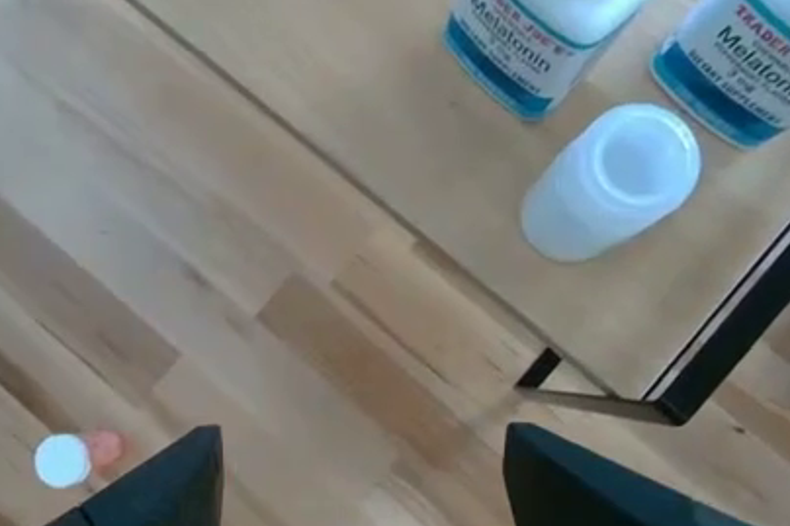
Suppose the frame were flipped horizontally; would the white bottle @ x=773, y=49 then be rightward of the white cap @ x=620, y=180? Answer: No.
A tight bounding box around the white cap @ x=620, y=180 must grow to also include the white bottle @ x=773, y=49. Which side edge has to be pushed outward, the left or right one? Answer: Right.
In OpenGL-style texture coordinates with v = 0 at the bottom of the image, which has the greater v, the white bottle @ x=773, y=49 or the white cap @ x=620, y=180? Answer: The white bottle.
